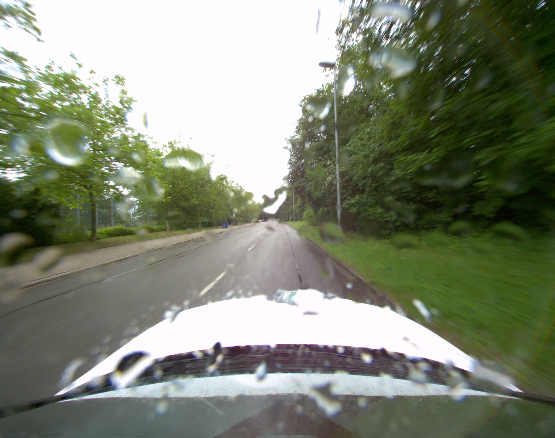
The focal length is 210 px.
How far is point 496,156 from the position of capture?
4.15m

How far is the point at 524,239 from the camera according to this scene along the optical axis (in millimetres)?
4680

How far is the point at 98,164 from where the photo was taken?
10.8 meters

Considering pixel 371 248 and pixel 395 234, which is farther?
pixel 395 234

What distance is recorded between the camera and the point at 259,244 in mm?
12081

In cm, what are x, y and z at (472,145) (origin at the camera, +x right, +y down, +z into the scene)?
(487, -182, 530)

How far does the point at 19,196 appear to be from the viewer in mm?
11807

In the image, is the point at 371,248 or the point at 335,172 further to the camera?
the point at 335,172

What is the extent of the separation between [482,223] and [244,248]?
9717 millimetres

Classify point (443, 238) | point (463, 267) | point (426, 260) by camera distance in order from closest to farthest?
point (463, 267) → point (426, 260) → point (443, 238)

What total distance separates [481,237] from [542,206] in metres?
1.77

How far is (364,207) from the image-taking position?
31.8 feet

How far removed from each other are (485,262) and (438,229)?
3483 mm

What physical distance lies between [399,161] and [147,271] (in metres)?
8.82

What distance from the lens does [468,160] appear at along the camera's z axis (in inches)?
189

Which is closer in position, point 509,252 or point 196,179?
point 509,252

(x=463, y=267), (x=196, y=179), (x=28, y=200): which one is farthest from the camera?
(x=196, y=179)

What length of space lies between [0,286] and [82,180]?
8.42 metres

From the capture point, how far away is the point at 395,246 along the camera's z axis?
7080 millimetres

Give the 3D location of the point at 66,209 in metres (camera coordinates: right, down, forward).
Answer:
(-15.76, -0.57, 15.25)

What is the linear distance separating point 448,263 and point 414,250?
73.3 inches

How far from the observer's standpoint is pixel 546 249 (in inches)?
150

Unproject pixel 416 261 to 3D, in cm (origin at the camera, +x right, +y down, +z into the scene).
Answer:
(327, 104, 502)
